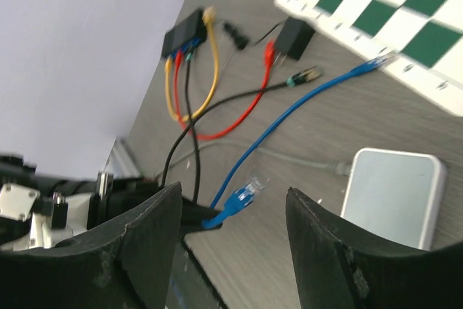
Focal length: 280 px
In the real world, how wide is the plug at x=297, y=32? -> 4.0cm
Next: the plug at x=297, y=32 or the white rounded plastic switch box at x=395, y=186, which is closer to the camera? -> the white rounded plastic switch box
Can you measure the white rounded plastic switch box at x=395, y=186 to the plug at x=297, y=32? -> 22.6cm
